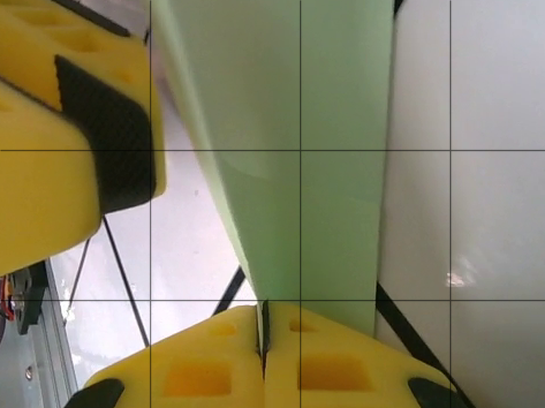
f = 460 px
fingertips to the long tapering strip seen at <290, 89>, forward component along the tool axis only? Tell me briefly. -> 24 mm forward.
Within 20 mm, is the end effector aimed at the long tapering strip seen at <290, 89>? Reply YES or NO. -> NO.
